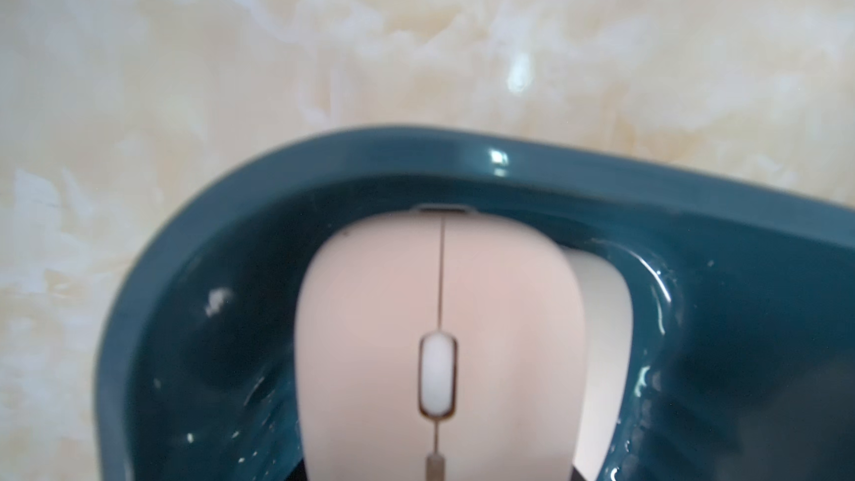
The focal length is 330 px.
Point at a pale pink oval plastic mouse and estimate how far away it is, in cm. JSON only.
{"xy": [439, 478], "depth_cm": 6.3}
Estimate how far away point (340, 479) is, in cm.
6.6
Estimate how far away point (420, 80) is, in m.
0.101
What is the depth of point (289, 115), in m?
0.102
